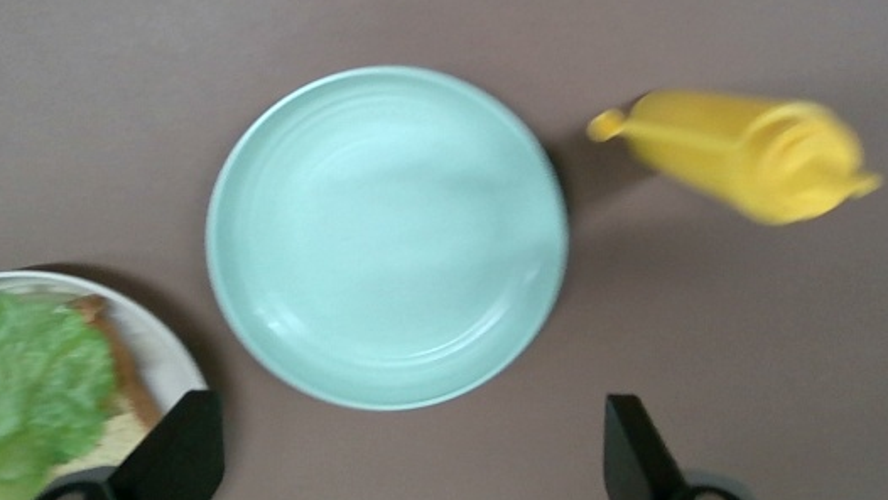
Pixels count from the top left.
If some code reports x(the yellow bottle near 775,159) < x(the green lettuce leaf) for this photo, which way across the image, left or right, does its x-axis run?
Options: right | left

left

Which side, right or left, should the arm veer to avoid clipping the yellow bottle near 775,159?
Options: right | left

left

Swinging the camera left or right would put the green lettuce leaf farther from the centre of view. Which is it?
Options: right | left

right

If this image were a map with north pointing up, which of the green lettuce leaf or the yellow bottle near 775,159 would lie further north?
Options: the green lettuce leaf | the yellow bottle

the yellow bottle

